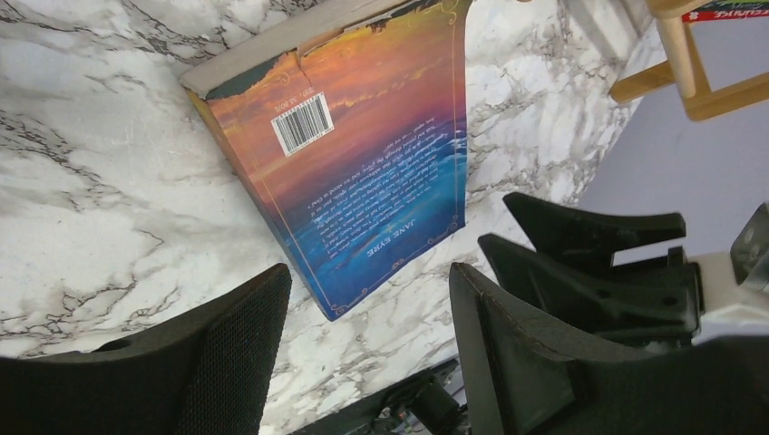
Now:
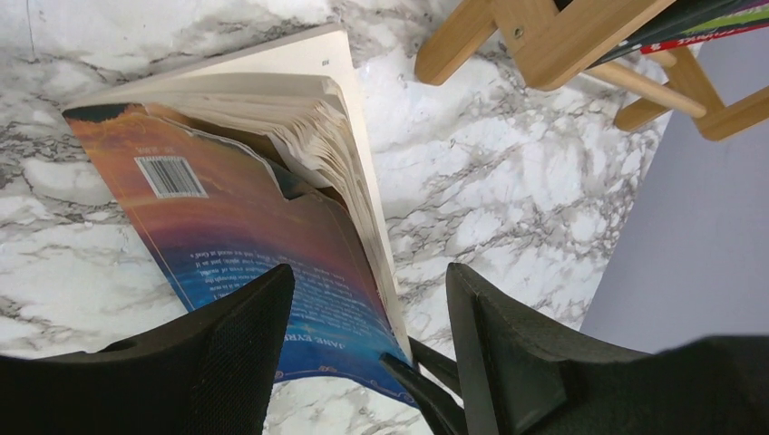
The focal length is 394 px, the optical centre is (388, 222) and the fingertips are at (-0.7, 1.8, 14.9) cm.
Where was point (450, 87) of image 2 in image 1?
[520, 10]
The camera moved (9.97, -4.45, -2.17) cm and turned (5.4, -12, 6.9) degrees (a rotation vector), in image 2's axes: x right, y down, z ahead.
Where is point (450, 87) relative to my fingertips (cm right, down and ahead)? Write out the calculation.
Match in image 1: (520, 10)
Lens distortion: small
Corrected for the turn = (520, 10) rotated by (-5.4, 12, -6.9) degrees = (584, 20)
Disparity in x = 584 - 450 = 134 px
Pixels from centre = 584 - 388 = 196 px
Depth = (focal length × move right - pixels from centre × move ahead) / disparity = (394 × 9.97 - 196 × (-2.17)) / 134 = (3928.18 - (-425.32)) / 134 = 4353.5 / 134 = 32.5 cm
Right of the camera = (x - centre x) × depth / focal length = (450 - 388) × 32.5 / 394 = 5.1 cm
Down from the camera = (y - centre y) × depth / focal length = (87 - 222) × 32.5 / 394 = -11.1 cm
From the fingertips = (right, down, depth) - fingertips = (5.1, -11.1, 32.5) - (-0.7, 1.8, 14.9) = (5.8, -12.9, 17.6) cm
Between the fingers? no
